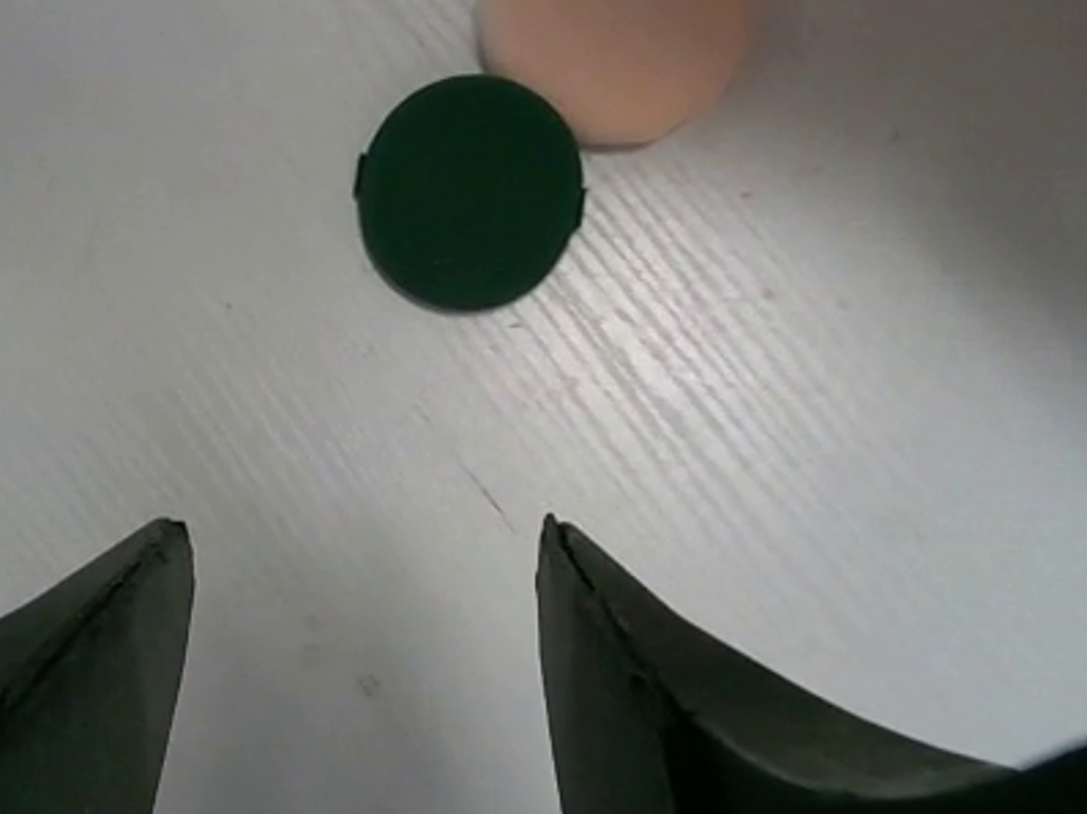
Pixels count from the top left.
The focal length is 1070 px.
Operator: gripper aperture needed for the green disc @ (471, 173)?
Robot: Best guess: 5.0 centimeters.
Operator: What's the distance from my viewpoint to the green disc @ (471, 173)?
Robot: The green disc @ (471, 173) sits about 24.6 centimeters away.
